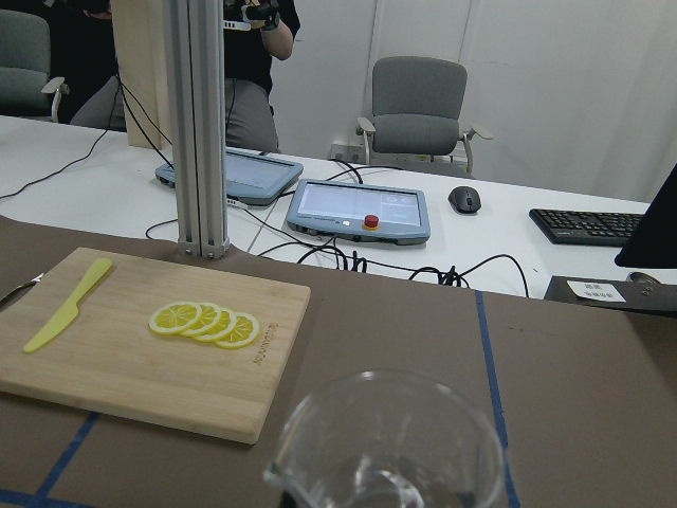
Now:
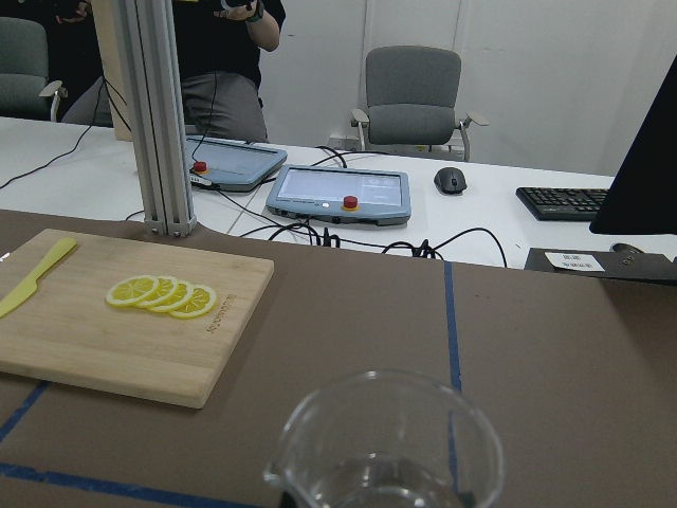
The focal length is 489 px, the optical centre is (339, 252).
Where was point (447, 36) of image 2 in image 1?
[454, 48]
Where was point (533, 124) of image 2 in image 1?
[535, 138]
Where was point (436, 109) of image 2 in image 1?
[441, 120]
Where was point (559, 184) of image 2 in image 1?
[570, 207]
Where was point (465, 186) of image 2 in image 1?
[480, 206]
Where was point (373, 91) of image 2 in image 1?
[379, 100]
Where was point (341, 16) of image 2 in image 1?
[349, 24]
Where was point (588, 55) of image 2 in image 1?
[591, 73]
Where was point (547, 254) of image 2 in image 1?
[569, 283]
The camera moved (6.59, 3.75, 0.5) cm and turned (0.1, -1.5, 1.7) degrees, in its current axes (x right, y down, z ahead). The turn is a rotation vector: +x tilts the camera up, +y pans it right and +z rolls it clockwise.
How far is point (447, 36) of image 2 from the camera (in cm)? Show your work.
Same point in image 1: (454, 48)
Lens distortion: small
Without the rotation = (454, 48) rotated by (-0.1, 1.5, -1.7) degrees = (461, 44)
Shift in x = 461 − 447 = 14 px
Pixels from centre = 461 − 339 = 122 px
Depth = (focal length × move right − pixels from centre × move ahead) ÷ shift = (489 × 6.59 − 122 × 0.5) ÷ 14 = (3222.51 − 61) ÷ 14 = 3161.51 ÷ 14 = 225.8 cm
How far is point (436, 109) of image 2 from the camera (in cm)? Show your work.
Same point in image 1: (441, 120)
Lens distortion: small
Without the rotation = (441, 120) rotated by (-0.1, 1.5, -1.7) degrees = (450, 117)
Shift in x = 450 − 436 = 14 px
Pixels from centre = 450 − 339 = 111 px
Depth = (focal length × move right − pixels from centre × move ahead) ÷ shift = (489 × 6.59 − 111 × 0.5) ÷ 14 = (3222.51 − 55.5) ÷ 14 = 3167.01 ÷ 14 = 226.2 cm
